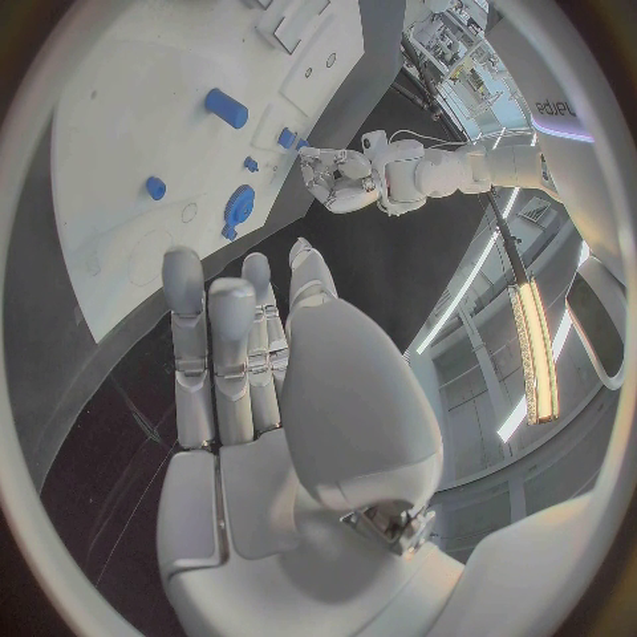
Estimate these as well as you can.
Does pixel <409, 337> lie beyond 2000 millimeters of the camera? No.
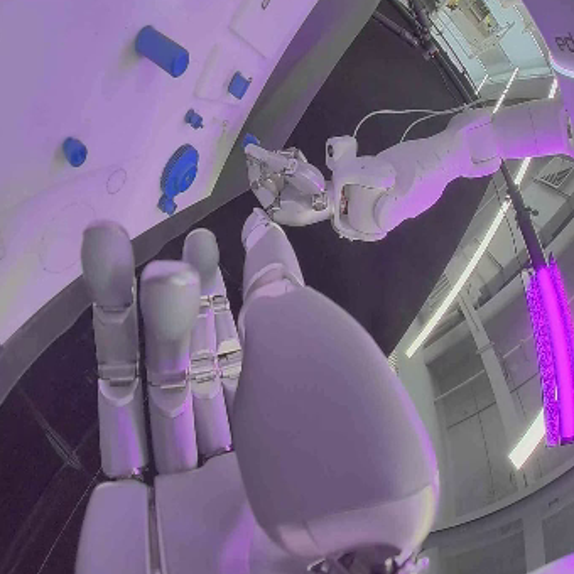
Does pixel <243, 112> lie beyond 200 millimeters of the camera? Yes.
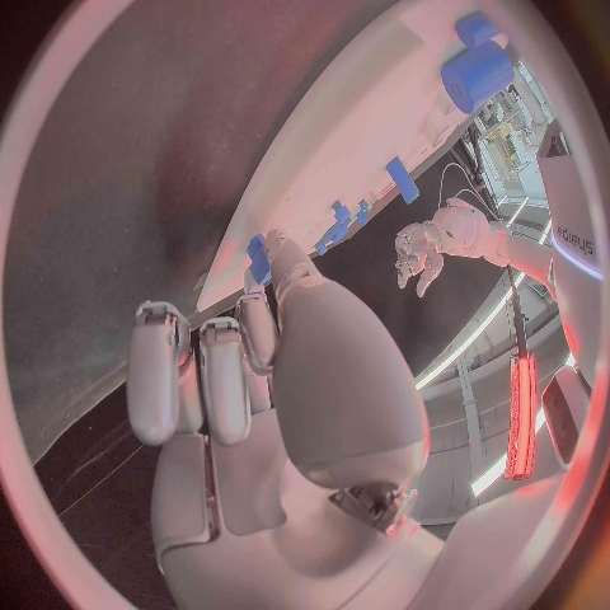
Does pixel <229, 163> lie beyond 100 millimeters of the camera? No.
